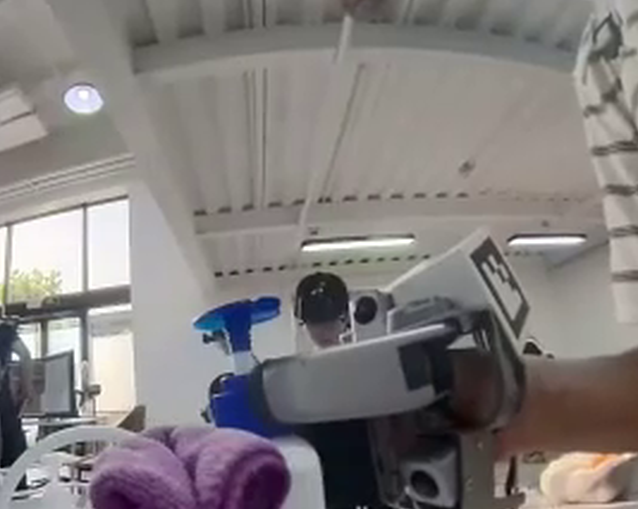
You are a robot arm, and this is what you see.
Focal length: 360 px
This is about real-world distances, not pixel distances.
- distance the spot at pixel (421, 173) to the spot at pixel (283, 395): 3.61 m
- the spot at pixel (63, 125) range from camera: 4.68 m
- nearest pick (the spot at pixel (307, 464), the spot at pixel (10, 92)): the spot at pixel (307, 464)
- depth margin the spot at pixel (421, 173) over the spot at pixel (283, 395): 3.39 m
- distance camera to the spot at pixel (467, 469): 0.16 m
- the spot at pixel (115, 323) distance from lens: 4.68 m
- true distance the spot at pixel (115, 323) to the spot at pixel (467, 469): 5.50 m
